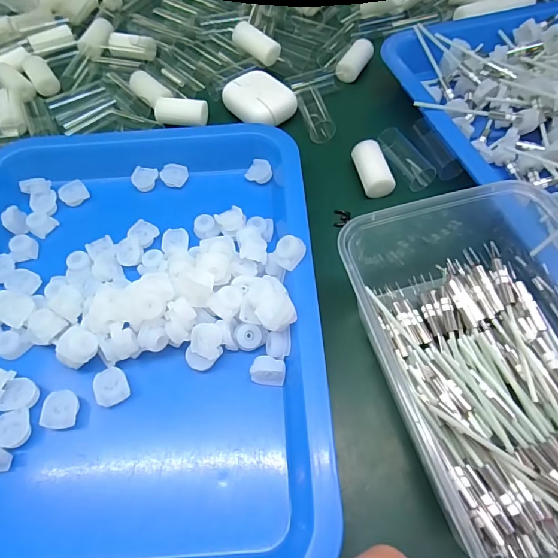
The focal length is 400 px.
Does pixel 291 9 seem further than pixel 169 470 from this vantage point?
Yes

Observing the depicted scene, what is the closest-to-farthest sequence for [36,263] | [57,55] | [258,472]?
1. [258,472]
2. [36,263]
3. [57,55]

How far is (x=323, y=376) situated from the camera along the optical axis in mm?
194

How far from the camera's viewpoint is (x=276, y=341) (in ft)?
0.712

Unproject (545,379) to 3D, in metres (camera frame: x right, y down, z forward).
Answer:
(0.131, 0.049, 0.197)

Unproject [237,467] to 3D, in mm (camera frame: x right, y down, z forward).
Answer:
(-20, 93, 198)

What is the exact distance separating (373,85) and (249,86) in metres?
0.114

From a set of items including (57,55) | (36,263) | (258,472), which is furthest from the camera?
(57,55)

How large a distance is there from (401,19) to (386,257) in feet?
0.899

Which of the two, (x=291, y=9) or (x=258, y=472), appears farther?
(x=291, y=9)

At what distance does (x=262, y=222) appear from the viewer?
268 millimetres

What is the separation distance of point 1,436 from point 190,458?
9.5 cm

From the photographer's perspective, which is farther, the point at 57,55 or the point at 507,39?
the point at 57,55

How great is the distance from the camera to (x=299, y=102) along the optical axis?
330 millimetres

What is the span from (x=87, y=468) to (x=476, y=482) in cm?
18.5

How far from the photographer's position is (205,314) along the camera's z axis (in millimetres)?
227

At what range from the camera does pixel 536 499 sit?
17.2 centimetres

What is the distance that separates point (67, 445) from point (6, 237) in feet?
0.484

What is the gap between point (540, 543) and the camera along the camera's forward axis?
17.1cm

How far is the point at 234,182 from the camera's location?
300 mm

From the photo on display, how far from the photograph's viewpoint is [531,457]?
183mm

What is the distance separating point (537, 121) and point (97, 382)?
338mm

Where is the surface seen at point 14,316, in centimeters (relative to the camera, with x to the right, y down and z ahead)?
(-15.2, 2.1, 23.0)
